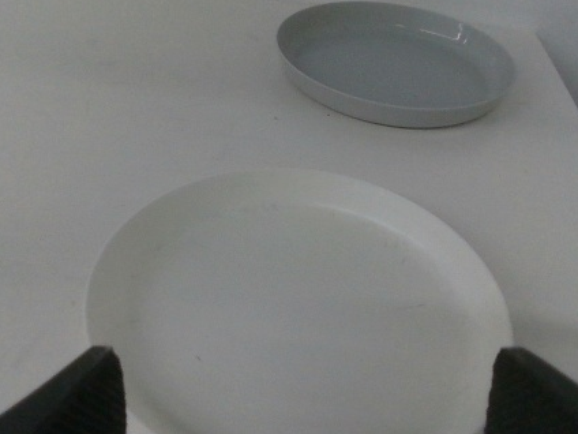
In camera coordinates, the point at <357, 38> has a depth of 0.547 meters.
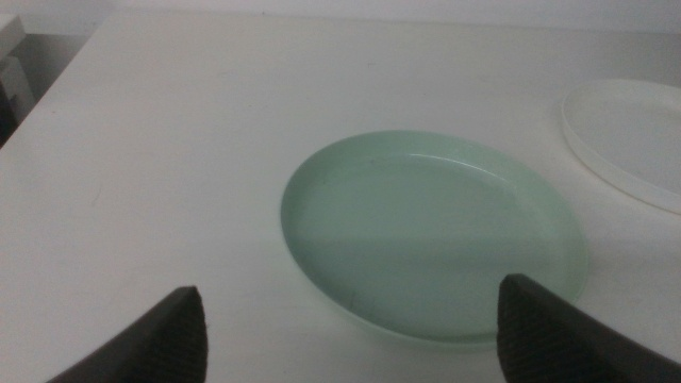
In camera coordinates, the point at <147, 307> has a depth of 0.250 meters.
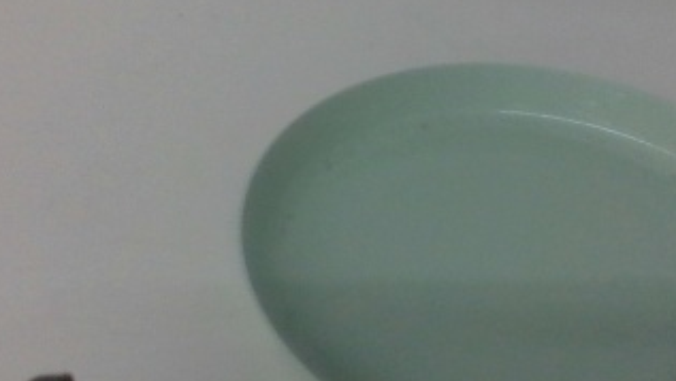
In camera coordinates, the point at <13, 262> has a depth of 0.299 meters.
